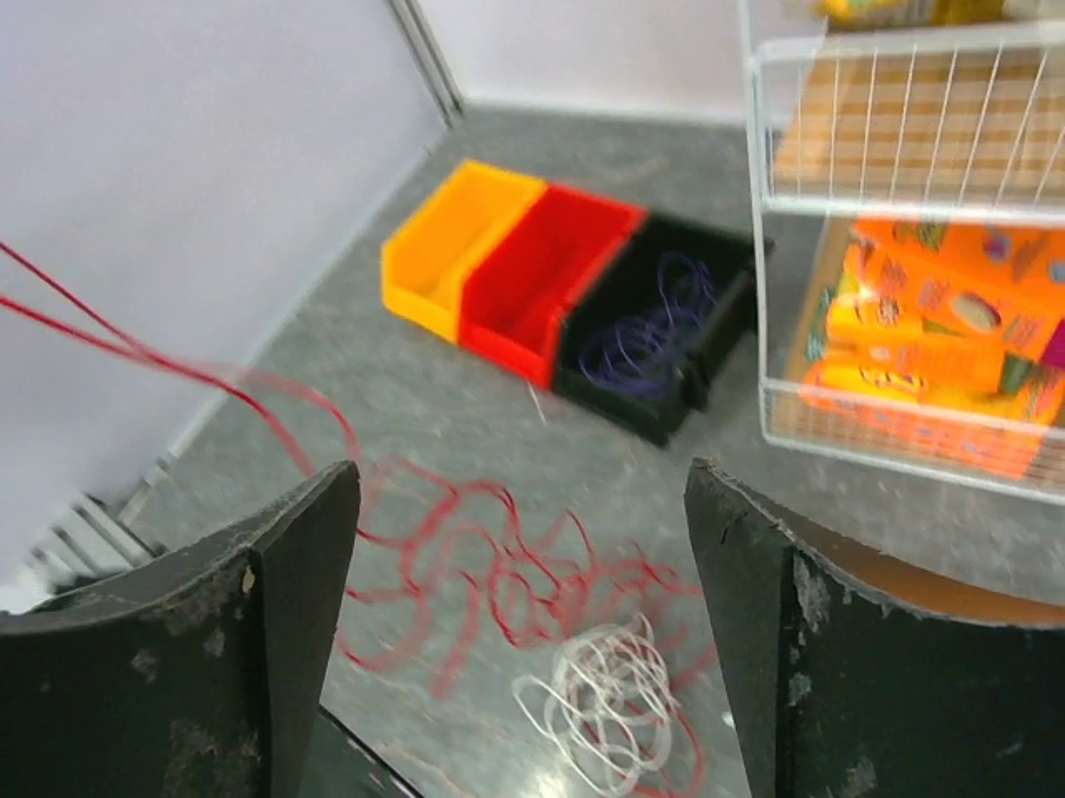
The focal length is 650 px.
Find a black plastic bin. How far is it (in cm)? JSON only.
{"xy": [623, 291], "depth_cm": 57.4}
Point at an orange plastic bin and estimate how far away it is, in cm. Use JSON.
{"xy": [430, 256], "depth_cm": 71.0}
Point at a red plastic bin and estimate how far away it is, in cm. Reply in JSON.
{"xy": [523, 290], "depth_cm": 65.9}
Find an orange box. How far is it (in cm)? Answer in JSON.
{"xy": [989, 281], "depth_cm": 35.6}
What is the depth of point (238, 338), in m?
0.835
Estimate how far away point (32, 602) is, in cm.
67.9
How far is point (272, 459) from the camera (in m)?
0.675
